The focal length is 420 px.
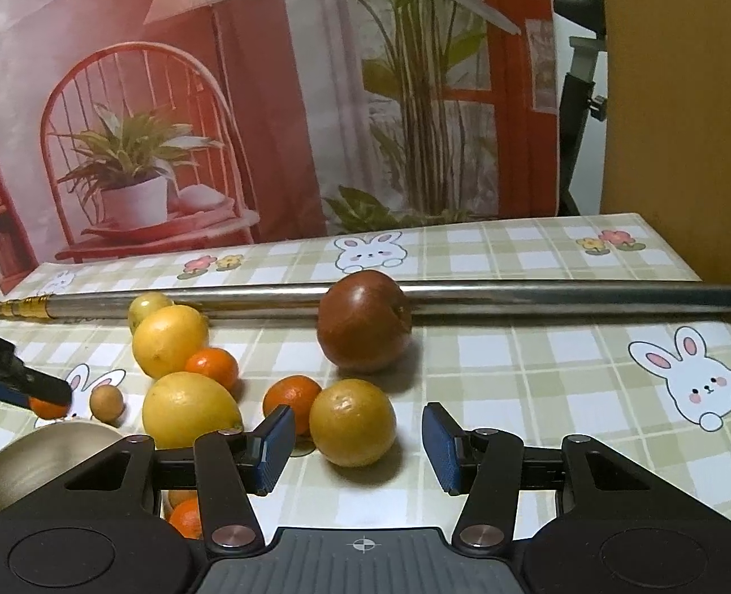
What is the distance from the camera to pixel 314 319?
33.8 centimetres

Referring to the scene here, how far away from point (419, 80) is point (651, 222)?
0.37 m

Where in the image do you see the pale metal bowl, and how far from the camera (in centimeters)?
(48, 453), 21.9 centimeters

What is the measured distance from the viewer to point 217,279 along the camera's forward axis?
42.5 cm

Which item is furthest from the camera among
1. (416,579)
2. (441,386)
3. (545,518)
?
(441,386)

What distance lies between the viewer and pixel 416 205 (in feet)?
2.15

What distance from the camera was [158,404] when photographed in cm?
20.9

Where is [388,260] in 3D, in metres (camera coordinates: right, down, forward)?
(0.022, -0.035, 0.406)

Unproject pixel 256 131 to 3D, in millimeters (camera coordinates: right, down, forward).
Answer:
(-166, -255, 601)

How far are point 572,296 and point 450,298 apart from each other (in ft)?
0.30

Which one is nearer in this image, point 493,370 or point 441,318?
point 493,370

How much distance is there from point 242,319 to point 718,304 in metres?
0.41

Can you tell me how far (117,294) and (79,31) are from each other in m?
0.51

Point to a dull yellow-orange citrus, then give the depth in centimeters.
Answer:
[353, 422], 19.9 centimeters

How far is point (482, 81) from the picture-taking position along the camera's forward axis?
1.776 ft

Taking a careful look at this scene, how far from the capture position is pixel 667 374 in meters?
0.23

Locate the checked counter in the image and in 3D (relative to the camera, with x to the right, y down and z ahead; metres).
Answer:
[548,371], at (0.119, 0.047, 0.254)

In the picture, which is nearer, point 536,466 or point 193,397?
point 536,466

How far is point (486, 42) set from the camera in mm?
510

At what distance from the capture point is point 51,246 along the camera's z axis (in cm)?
70.1
